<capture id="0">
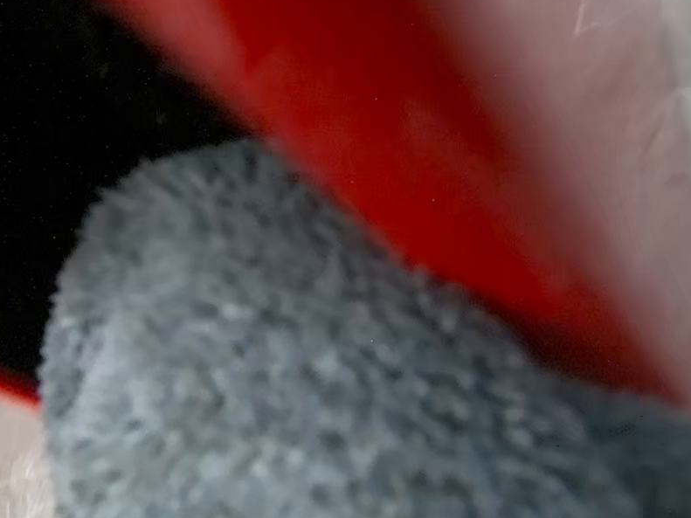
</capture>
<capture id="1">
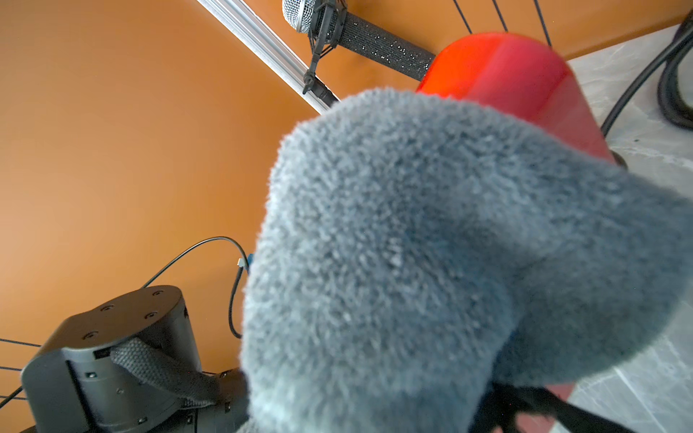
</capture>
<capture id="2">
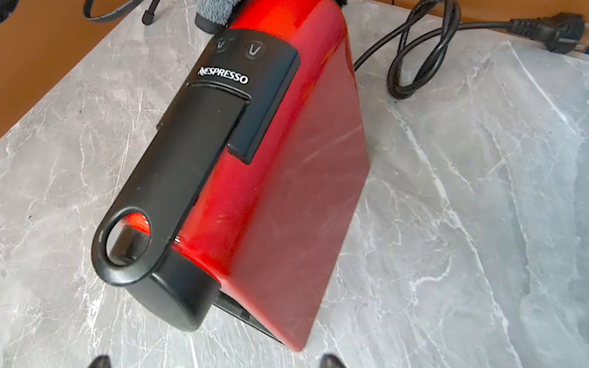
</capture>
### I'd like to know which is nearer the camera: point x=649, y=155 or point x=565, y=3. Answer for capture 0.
point x=649, y=155

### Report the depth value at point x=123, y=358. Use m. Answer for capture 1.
0.133

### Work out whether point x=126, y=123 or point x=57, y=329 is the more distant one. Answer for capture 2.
point x=126, y=123

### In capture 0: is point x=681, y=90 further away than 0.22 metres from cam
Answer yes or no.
no

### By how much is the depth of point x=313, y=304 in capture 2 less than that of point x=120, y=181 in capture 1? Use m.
0.094

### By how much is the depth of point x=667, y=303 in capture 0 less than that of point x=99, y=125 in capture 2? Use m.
0.365

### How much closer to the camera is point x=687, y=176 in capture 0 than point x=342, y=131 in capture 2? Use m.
0.155

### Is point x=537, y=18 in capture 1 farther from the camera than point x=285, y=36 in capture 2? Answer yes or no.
yes

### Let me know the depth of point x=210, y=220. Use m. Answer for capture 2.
0.174

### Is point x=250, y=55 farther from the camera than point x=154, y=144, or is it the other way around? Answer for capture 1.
point x=250, y=55

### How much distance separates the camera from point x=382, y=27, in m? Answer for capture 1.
0.388

